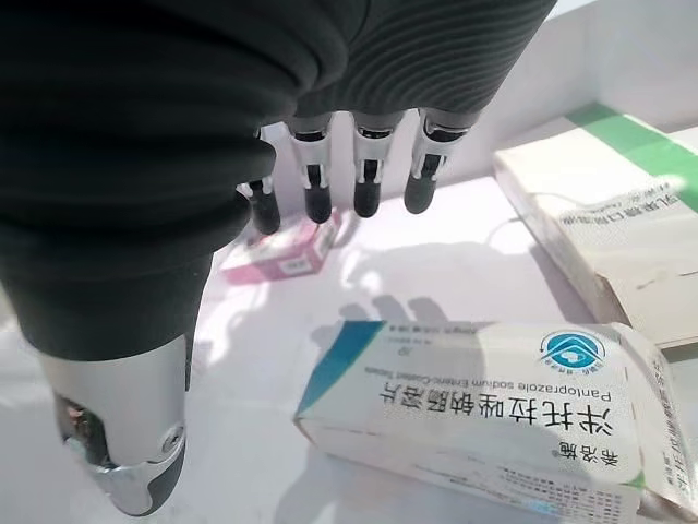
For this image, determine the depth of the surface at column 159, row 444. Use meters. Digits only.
0.078
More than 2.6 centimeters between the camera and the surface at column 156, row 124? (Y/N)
Y
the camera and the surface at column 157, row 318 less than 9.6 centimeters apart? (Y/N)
Y
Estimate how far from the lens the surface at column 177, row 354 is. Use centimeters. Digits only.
7.1
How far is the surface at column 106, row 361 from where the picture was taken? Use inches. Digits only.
2.4
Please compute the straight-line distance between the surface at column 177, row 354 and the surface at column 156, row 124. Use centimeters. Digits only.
4.7
